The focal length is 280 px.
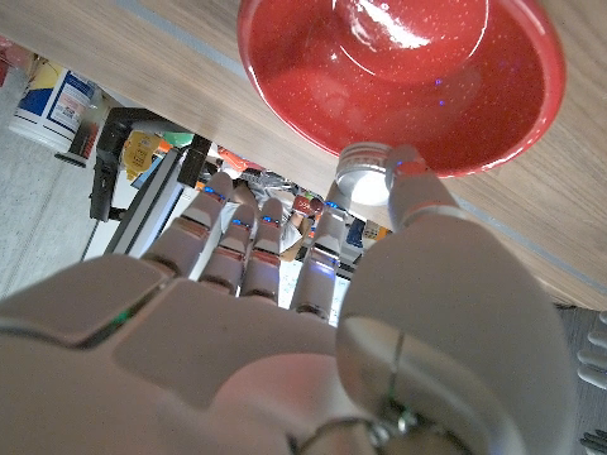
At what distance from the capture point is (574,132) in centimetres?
19.1

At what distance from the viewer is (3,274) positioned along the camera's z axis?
3.711 feet

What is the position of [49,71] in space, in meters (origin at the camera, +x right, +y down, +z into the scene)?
(-0.571, -0.325, 0.664)

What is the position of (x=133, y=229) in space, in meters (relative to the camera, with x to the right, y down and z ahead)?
(-0.353, 0.005, 0.598)

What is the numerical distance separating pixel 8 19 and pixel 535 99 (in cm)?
54.6

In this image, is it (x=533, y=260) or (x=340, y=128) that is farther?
(x=533, y=260)

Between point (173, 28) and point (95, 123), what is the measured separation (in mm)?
791

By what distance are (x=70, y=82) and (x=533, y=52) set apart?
0.895 metres

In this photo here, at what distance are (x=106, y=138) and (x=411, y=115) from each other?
670 mm

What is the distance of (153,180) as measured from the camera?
0.614 metres

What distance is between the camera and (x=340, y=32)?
7.28 inches

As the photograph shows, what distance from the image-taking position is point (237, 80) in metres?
0.291

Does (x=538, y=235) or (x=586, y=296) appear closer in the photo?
(x=538, y=235)

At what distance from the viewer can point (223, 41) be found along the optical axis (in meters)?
0.244

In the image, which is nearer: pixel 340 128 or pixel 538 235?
pixel 340 128

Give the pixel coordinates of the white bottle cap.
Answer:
(363,173)

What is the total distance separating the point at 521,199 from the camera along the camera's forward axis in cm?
30.0

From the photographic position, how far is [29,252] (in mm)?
1268
